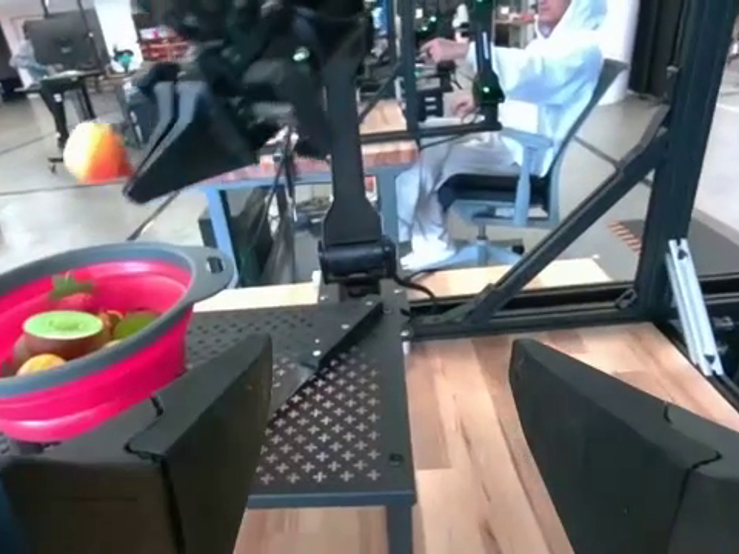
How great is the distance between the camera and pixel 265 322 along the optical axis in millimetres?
446

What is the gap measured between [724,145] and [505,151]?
2.94 m

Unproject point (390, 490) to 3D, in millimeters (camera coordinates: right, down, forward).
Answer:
(12, 121, 282)

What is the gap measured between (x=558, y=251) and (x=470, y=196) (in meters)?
1.63

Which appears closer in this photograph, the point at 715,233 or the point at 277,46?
the point at 277,46

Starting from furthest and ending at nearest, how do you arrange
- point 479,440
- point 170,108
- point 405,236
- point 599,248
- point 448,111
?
point 599,248, point 405,236, point 448,111, point 479,440, point 170,108

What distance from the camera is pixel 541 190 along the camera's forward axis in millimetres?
2129

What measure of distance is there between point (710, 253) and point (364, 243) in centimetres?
257.3

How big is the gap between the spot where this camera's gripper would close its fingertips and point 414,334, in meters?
0.53

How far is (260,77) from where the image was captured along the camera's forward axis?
27.1cm

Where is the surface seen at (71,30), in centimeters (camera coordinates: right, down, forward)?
(-268.1, -222.4, 435.6)

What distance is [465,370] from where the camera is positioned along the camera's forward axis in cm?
58.2

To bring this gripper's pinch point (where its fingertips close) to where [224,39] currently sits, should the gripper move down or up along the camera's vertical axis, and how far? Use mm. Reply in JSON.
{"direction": "up", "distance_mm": 161}

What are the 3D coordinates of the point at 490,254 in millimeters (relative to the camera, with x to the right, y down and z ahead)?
(566, -104, 2369)

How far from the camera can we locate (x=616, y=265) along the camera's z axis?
8.155ft

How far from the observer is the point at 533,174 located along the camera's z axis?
2.08m

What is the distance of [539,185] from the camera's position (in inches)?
83.57

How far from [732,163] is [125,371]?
14.338 feet

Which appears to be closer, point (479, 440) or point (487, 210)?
point (479, 440)

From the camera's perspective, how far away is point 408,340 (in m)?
0.64

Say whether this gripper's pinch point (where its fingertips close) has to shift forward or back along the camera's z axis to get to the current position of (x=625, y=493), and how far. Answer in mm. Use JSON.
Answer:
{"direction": "back", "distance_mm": 39}

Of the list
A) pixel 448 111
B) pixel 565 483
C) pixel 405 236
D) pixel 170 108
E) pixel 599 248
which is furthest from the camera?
pixel 599 248

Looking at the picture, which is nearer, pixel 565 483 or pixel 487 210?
pixel 565 483

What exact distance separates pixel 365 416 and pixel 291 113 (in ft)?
0.65

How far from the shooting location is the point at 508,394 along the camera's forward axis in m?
0.54

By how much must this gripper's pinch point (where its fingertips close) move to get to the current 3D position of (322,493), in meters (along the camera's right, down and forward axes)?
(-0.033, 0.105, 0.175)

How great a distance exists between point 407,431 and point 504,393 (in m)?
0.25
